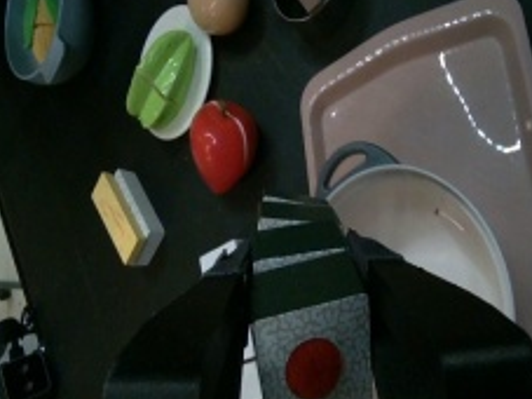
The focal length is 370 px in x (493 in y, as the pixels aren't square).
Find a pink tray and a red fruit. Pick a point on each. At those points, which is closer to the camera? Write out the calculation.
Pink tray: at (453, 92), depth ≈ 24.6 cm
Red fruit: at (223, 137), depth ≈ 29.2 cm
Comparison: 24.6 < 29.2
Closer: pink tray
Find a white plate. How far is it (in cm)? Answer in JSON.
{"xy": [179, 17], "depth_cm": 37.1}
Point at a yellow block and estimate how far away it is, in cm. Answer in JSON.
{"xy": [125, 235], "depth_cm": 35.7}
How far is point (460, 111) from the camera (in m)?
0.243
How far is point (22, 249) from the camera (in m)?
0.515
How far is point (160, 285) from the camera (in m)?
0.373
